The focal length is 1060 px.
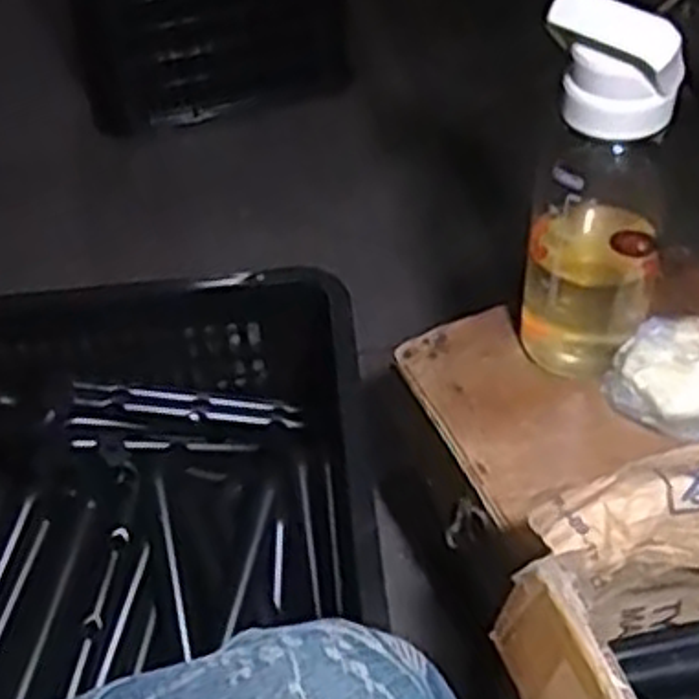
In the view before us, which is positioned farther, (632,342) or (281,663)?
(632,342)

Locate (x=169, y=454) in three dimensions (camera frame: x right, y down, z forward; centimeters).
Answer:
(-14.0, 8.1, 82.0)

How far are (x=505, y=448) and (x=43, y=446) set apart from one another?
33.4 centimetres

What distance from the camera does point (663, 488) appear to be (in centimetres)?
57.5

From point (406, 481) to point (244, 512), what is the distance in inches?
11.93

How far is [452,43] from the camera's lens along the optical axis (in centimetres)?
136.6

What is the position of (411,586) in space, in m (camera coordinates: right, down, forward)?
(0.055, 0.210, 0.941)

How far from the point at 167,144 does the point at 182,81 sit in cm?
9.4

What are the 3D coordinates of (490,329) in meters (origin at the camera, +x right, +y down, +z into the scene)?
(0.107, -0.015, 0.819)

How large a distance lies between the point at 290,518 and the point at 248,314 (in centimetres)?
15.9

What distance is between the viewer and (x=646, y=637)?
638mm

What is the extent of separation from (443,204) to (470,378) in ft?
1.809

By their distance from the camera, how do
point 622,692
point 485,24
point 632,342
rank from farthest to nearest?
point 485,24 > point 632,342 > point 622,692

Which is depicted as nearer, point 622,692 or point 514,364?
point 622,692

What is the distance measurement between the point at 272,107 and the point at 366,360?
1.245 ft

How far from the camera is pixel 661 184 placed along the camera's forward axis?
1.292 metres

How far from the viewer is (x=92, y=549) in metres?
0.748

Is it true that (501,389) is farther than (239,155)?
No

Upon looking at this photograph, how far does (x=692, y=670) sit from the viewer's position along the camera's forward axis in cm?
60.9

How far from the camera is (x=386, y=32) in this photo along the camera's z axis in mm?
1339

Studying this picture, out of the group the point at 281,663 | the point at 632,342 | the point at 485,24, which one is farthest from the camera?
the point at 485,24

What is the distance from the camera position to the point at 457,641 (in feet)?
3.001

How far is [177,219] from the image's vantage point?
1476 millimetres
